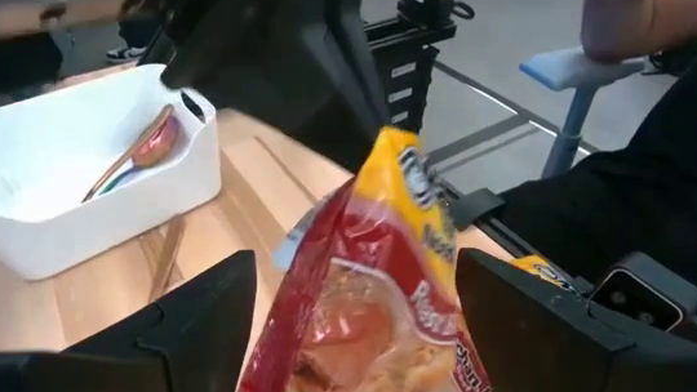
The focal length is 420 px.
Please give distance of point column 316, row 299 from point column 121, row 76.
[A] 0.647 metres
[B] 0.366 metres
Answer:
B
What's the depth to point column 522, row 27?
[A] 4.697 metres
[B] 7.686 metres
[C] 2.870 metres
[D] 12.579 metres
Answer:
C
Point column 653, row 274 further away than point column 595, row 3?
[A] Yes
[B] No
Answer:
B
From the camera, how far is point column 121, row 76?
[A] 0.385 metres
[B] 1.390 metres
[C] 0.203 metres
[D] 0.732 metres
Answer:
A
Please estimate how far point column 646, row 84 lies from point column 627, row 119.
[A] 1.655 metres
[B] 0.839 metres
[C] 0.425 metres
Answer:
C
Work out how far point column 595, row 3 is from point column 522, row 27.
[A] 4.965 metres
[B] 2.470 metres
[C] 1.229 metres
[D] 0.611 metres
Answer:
B
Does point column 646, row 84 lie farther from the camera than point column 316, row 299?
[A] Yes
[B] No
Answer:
A
